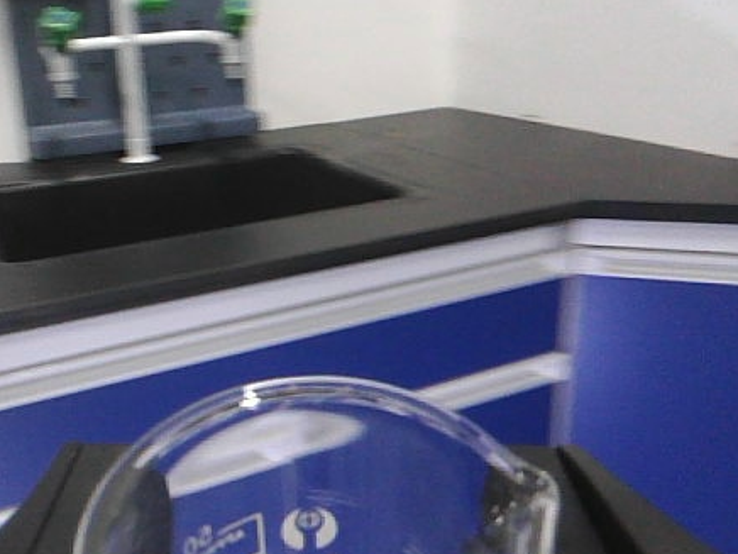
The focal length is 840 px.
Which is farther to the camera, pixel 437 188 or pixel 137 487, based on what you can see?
pixel 437 188

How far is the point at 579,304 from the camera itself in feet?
3.61

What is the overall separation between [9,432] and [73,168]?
23.82 inches

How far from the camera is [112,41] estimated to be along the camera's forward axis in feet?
4.11

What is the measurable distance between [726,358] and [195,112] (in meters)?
0.93

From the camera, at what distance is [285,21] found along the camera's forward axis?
5.002 ft

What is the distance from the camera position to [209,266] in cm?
83.1

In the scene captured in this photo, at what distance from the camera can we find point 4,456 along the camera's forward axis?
78.8 cm

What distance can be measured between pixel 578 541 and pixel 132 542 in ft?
0.17

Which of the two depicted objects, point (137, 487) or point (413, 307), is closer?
point (137, 487)

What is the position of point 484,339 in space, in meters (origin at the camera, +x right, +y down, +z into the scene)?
(0.144, 0.078, 1.055)

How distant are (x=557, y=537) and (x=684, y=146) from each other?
1.23m

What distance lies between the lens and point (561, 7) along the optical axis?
4.580 feet

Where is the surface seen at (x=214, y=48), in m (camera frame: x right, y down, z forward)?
(-0.271, -0.401, 1.460)

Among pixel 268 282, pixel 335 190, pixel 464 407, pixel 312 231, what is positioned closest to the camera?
pixel 268 282

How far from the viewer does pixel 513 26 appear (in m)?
1.51

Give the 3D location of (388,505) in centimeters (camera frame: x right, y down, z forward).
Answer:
(0.3, 3.3, 12.1)

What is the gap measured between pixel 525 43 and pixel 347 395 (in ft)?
4.79

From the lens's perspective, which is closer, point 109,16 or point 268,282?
point 268,282

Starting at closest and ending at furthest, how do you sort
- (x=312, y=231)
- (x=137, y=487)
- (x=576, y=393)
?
(x=137, y=487) → (x=312, y=231) → (x=576, y=393)

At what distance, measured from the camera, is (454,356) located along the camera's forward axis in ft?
3.40

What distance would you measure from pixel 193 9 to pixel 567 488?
1.43 metres

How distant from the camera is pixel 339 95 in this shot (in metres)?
1.62
